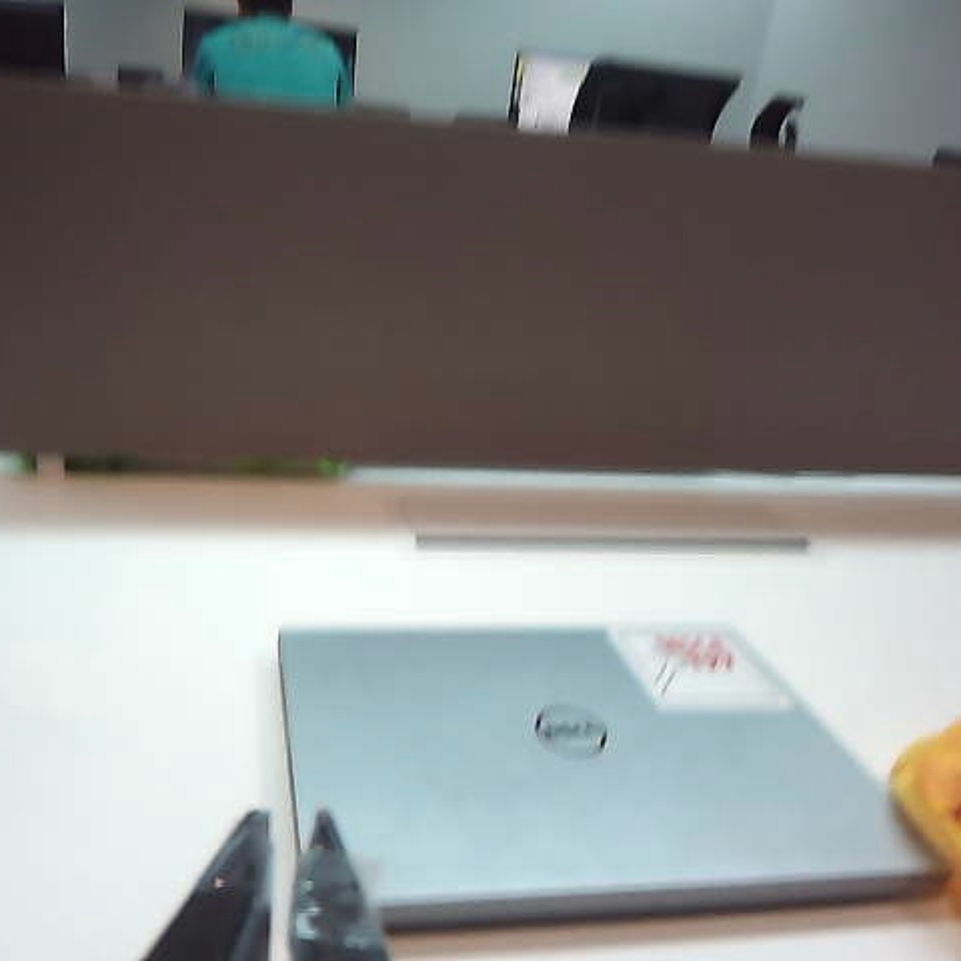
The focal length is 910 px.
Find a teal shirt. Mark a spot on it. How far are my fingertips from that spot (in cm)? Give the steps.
Where the fingertips would meet: pixel (290, 847), depth ~ 9.5 cm
Teal shirt: pixel (257, 59), depth ~ 285.2 cm
Forward = object depth - fingertip depth = 285.2 - 9.5 = 275.7 cm
Right of the fingertips ~ -37.2 cm
Down from the fingertips ~ -136.3 cm
Straight-line distance = sqrt(forward**2 + right**2 + down**2) = sqrt(275.7**2 + (-37.2)**2 + (-136.3)**2) = 309.8 cm
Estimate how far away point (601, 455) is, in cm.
91.2
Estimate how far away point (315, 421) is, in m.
0.849
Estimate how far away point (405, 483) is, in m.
0.890
